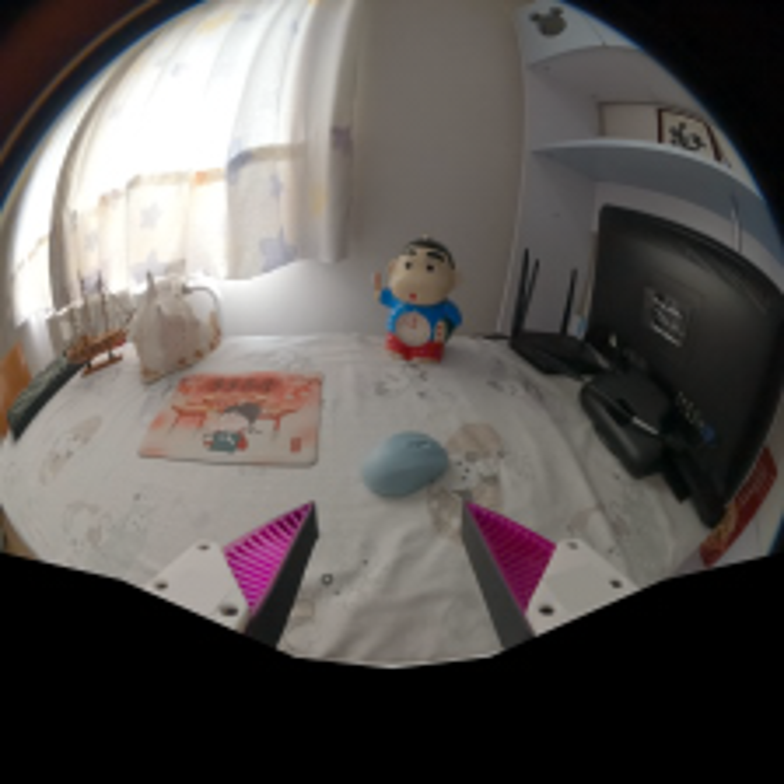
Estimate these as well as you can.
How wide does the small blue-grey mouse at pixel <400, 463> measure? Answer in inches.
about 3.1 in
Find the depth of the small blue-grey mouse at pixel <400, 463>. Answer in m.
about 0.312 m
